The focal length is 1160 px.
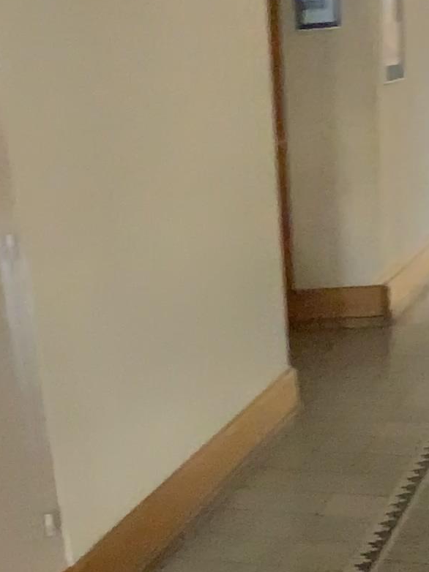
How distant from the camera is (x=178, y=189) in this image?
3.66 m

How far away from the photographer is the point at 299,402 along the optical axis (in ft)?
16.1

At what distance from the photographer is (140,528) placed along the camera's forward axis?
3.33m

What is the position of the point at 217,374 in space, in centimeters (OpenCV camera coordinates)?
(1, 30, 394)

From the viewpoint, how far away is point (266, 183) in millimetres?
4381

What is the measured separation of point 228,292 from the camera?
403 cm

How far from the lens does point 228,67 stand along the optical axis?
4.04 m

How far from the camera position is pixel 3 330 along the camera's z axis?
2726mm

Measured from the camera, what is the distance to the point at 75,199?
3031mm

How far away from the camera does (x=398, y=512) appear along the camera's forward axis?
3.71 meters
